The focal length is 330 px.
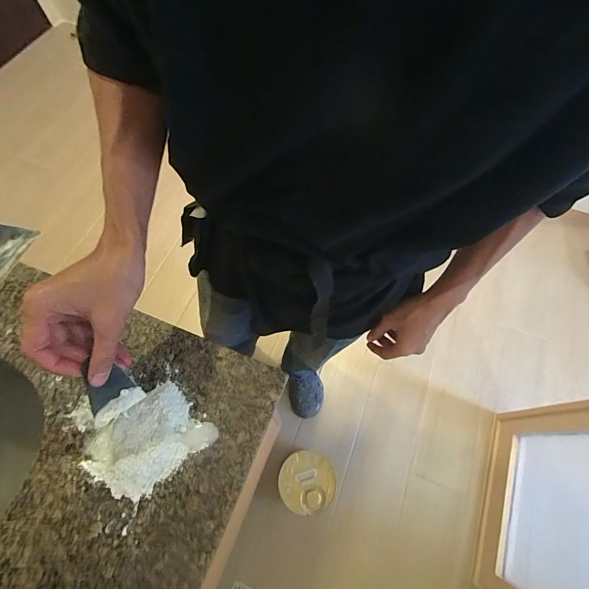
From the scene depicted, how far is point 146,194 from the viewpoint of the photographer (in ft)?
1.083

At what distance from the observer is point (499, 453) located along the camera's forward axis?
1.071m

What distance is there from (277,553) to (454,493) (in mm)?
590

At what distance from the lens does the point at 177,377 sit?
375 millimetres

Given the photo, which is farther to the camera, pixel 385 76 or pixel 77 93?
pixel 77 93

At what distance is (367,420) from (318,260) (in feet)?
3.299

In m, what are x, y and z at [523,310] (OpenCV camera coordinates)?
(0.910, 0.064, 1.313)

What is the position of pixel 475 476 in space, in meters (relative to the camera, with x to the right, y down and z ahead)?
(0.596, 0.598, 1.084)

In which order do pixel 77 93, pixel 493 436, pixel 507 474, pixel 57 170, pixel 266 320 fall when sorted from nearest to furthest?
pixel 266 320 → pixel 507 474 → pixel 493 436 → pixel 57 170 → pixel 77 93

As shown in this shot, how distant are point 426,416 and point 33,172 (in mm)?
2027

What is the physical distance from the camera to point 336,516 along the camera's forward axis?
1057 mm

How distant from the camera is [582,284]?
1378 mm

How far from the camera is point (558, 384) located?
118.0 cm

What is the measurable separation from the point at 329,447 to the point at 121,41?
1147 millimetres

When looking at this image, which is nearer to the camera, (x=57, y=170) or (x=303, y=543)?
(x=303, y=543)

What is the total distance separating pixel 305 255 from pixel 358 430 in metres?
1.001

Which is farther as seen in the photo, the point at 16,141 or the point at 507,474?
the point at 16,141

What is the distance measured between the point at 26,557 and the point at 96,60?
0.456m

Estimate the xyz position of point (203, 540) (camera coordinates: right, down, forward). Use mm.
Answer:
(-86, 232, 311)

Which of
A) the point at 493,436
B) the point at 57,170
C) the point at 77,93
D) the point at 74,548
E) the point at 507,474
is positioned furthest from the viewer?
the point at 77,93

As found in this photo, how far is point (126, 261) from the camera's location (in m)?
0.298

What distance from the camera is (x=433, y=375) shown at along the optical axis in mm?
1222

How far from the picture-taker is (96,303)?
0.937ft
